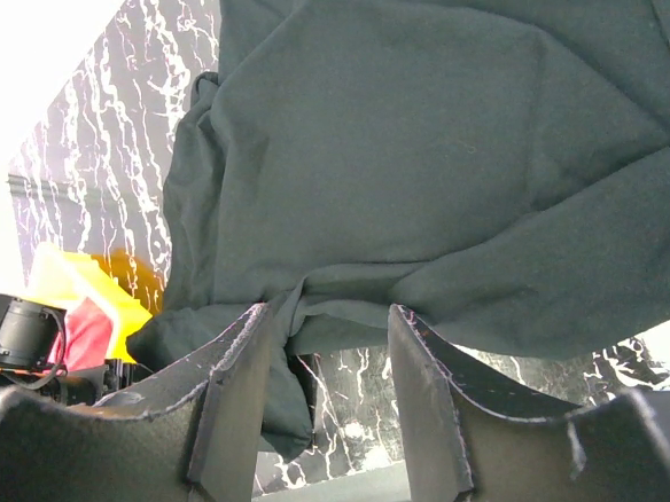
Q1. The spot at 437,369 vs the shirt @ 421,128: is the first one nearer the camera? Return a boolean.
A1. true

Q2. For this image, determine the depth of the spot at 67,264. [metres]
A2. Its depth is about 0.599 metres.

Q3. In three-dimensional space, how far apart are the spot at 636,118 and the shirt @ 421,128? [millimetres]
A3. Around 152 millimetres, point to point.

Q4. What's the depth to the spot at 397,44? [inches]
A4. 15.6 inches or so.

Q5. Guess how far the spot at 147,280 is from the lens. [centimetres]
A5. It's roughly 59.3 centimetres from the lens.

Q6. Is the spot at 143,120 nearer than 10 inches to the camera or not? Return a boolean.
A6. false

